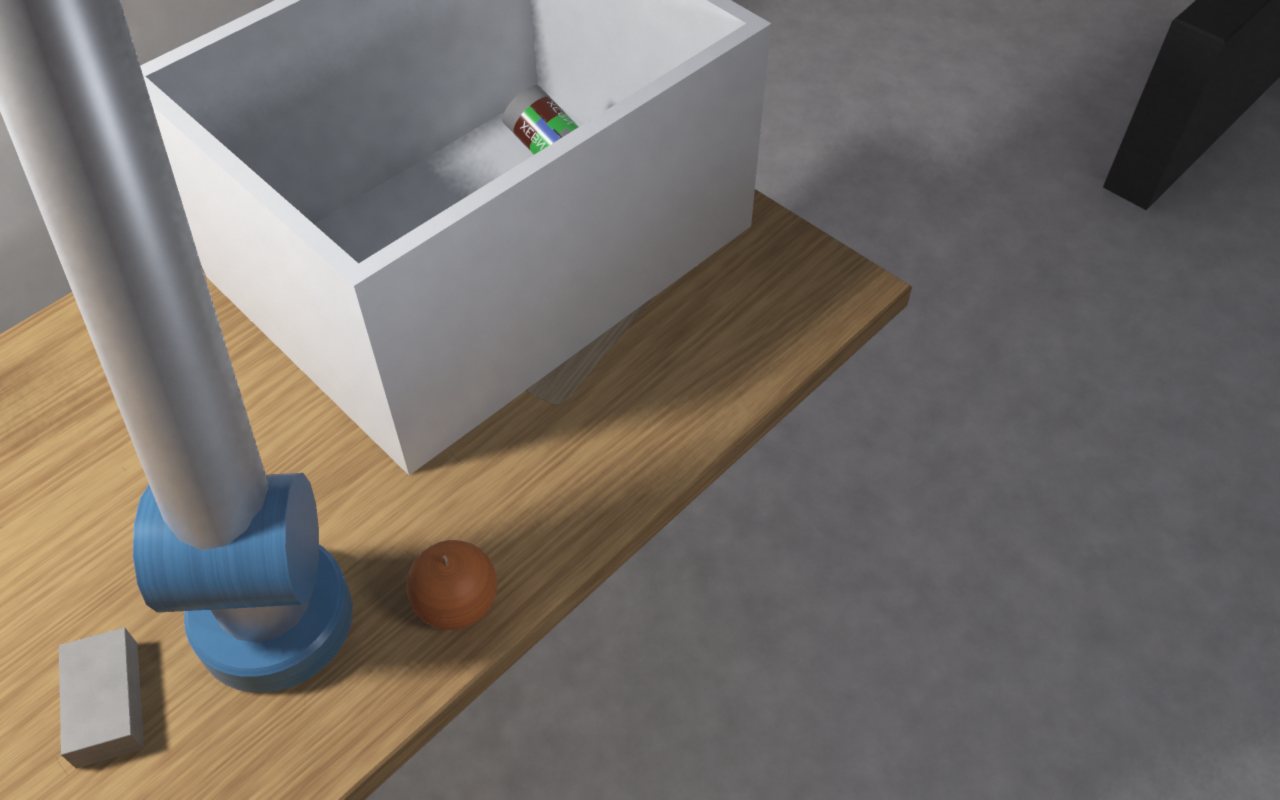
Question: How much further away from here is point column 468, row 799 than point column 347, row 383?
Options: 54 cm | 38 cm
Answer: 54 cm

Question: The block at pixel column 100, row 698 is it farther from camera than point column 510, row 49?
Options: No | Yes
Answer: No

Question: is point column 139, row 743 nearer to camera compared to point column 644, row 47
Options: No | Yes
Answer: Yes

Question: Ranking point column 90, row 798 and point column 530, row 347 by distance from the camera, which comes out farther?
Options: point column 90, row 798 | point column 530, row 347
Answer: point column 530, row 347

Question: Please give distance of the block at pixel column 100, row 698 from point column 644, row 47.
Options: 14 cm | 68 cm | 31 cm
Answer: 68 cm

